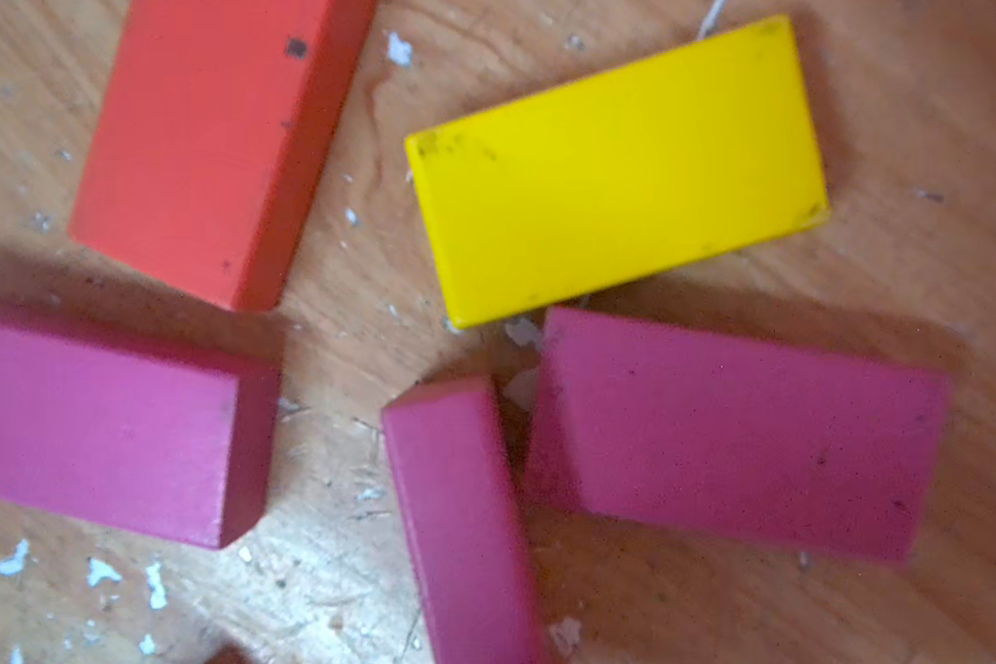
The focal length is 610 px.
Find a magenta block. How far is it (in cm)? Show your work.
Pixel: (478, 572)
Endpoints: (425, 622), (538, 596)
Apparent span = √((538 - 425)² + (622 - 596)²) = 116 px
True span ≈ 1.6 cm
Depth = focal length × true span / apparent span = 610 × 1.6 / 116 = 8.4 cm
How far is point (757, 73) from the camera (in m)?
0.086
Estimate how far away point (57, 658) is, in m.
0.122
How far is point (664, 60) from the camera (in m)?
0.087
